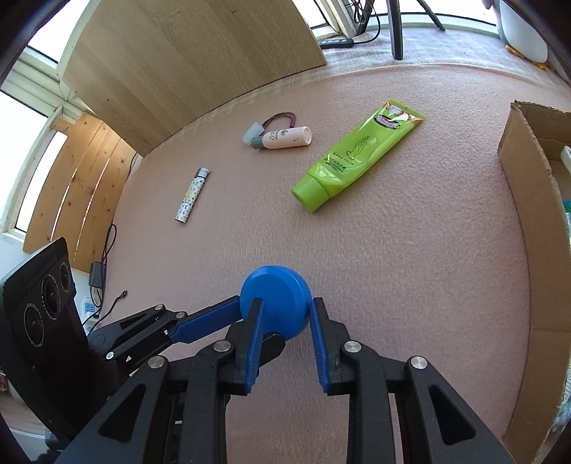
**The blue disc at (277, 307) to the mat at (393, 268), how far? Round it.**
0.09 m.

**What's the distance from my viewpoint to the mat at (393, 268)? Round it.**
0.15 m.

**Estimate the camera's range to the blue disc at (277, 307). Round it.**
0.13 m.

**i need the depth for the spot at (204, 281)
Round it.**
0.23 m.

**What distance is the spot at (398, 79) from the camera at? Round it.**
0.18 m.

